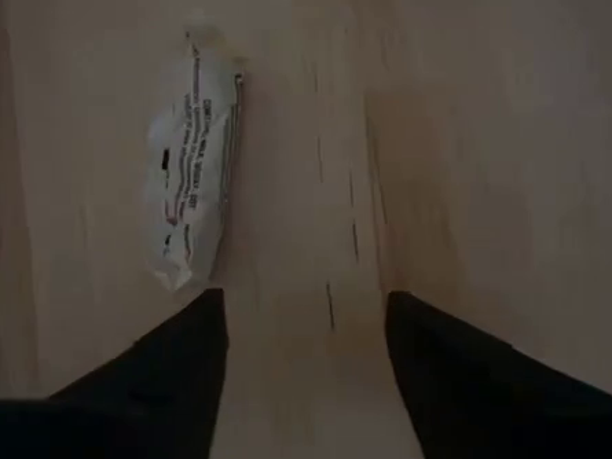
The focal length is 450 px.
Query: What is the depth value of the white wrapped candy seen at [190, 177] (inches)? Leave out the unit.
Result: 5
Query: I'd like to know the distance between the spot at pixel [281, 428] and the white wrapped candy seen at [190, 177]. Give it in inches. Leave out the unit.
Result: 3
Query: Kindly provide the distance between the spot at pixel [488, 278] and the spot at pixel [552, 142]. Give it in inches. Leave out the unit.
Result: 2
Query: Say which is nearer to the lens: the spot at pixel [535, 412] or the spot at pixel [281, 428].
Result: spot at pixel [535, 412]
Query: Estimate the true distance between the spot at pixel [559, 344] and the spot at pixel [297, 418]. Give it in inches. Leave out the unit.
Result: 3
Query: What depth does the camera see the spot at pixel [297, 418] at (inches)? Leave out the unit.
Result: 5
